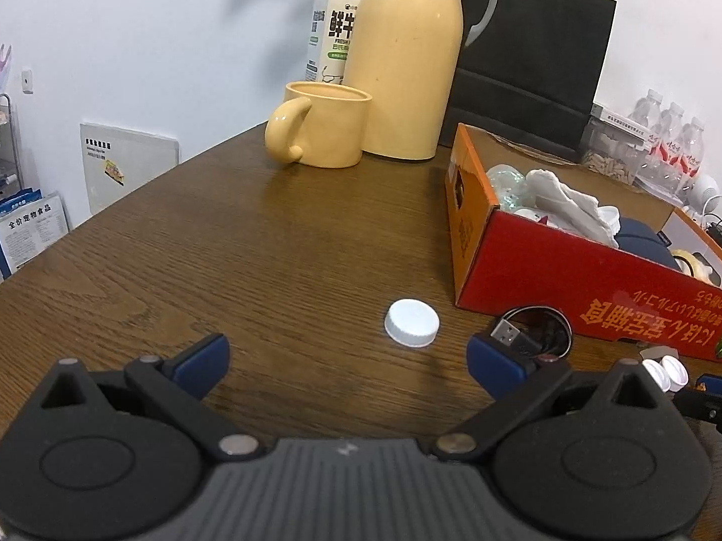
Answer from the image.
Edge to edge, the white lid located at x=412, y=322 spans 3 cm.
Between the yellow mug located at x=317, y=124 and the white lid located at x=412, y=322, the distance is 24 cm.
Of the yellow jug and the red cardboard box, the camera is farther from the yellow jug.
